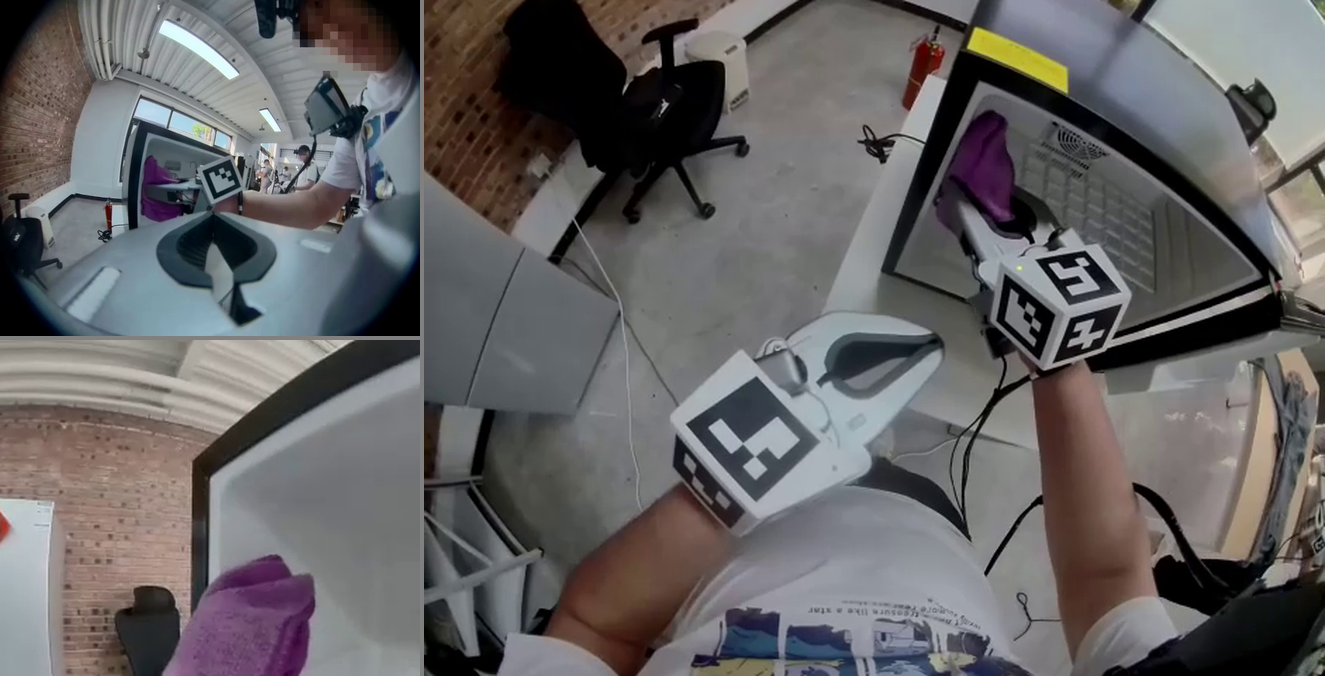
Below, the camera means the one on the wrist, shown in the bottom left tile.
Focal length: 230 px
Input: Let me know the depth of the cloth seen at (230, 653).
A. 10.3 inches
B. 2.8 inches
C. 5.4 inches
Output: B. 2.8 inches
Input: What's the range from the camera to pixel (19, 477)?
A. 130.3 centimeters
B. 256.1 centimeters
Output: A. 130.3 centimeters
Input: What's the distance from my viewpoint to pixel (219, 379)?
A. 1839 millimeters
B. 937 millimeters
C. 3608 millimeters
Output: A. 1839 millimeters
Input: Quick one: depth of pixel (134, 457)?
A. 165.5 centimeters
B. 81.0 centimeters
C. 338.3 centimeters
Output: A. 165.5 centimeters
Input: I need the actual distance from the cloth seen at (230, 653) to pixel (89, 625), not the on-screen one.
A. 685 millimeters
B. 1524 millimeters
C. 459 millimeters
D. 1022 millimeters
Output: B. 1524 millimeters
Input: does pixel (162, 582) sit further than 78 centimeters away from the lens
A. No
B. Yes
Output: B. Yes
